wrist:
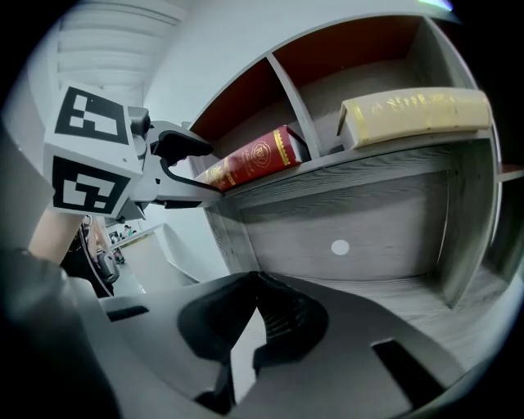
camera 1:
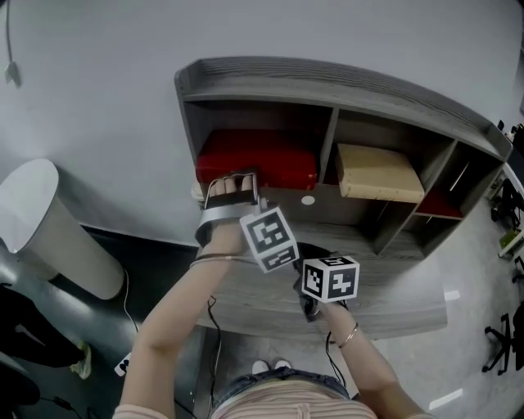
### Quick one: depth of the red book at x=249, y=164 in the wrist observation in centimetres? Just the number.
16.7

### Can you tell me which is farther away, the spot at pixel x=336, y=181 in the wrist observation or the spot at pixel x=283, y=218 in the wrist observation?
spot at pixel x=283, y=218 in the wrist observation

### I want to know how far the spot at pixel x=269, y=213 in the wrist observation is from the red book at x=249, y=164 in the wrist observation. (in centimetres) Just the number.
23.6

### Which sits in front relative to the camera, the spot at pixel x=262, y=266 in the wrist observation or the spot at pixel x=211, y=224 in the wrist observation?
spot at pixel x=211, y=224 in the wrist observation

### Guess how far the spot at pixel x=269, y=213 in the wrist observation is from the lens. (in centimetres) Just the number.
38.5

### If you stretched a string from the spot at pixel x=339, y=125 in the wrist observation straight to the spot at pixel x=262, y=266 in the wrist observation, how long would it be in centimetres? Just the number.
51.4

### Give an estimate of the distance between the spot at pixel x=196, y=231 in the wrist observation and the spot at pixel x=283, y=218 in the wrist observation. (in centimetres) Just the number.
57.3

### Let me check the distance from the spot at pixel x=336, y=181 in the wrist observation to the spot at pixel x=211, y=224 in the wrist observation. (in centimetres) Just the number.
34.3

